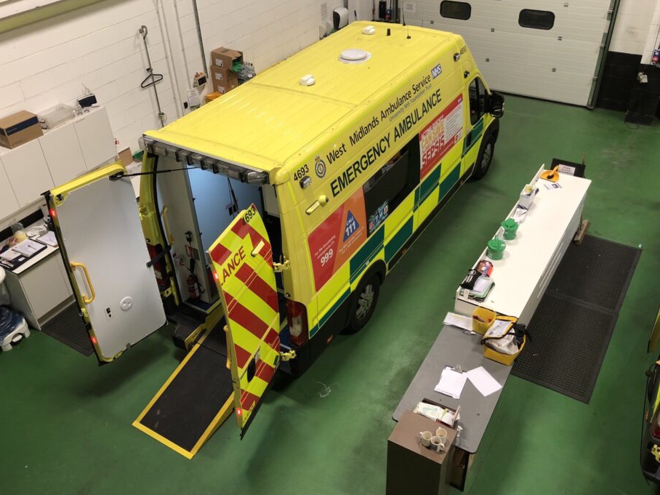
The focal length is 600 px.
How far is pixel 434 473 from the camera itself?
159 inches

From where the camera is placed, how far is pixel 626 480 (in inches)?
186

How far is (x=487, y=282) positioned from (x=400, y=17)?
752 cm

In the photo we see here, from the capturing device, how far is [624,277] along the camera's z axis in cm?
665

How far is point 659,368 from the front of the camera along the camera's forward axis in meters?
4.83

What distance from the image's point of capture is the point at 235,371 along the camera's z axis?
169 inches

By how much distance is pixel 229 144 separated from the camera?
4.73 m

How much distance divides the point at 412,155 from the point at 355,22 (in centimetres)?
229

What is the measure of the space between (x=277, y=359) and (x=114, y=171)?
80.9 inches

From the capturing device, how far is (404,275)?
6809 mm

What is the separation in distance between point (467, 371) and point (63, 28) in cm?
520

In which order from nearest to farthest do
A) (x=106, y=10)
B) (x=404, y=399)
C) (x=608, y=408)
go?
1. (x=404, y=399)
2. (x=608, y=408)
3. (x=106, y=10)

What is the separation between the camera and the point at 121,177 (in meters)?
4.92

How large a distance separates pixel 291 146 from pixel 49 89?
10.3 feet

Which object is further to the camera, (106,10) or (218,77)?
(218,77)

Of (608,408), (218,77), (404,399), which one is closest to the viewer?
(404,399)

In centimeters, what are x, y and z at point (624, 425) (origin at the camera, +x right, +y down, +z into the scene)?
(251, 152, 513)

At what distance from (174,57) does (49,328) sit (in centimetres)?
361

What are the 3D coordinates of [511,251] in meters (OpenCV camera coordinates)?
(1.72, 0.04, 5.69)

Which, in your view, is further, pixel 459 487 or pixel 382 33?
pixel 382 33

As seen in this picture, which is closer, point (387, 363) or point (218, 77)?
point (387, 363)

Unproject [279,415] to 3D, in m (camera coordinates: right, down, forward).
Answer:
(-0.45, 1.49, 5.31)

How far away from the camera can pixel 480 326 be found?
15.9ft
